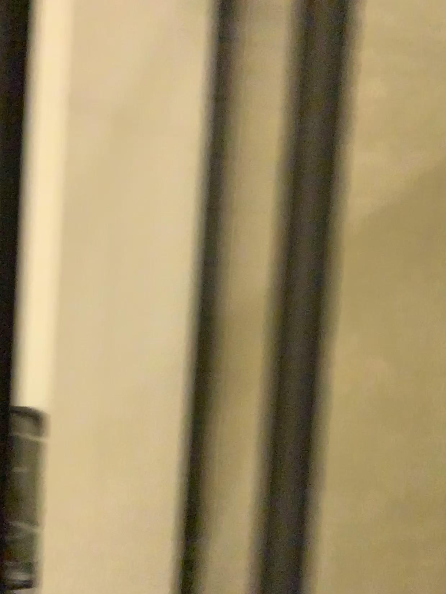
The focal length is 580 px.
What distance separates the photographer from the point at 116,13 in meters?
1.50

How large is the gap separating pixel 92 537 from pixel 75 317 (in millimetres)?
613

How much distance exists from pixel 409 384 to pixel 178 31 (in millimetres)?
1012

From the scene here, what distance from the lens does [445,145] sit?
81 cm

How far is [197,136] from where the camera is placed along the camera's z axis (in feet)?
4.37

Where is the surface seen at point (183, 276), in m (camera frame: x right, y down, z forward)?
(-0.09, -0.05, 1.34)

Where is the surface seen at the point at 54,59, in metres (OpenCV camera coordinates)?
(-0.66, -0.94, 2.28)

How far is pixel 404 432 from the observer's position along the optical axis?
86 centimetres

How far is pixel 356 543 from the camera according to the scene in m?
0.95

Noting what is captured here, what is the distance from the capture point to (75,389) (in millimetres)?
1516

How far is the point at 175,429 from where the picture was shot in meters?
1.35

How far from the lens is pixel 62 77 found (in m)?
2.27

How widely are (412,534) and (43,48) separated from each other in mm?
2194

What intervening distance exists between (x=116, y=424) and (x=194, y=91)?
850 mm

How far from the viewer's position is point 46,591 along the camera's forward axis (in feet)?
5.29

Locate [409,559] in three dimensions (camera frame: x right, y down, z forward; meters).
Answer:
(0.30, 0.42, 0.92)

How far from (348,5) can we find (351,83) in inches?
3.8
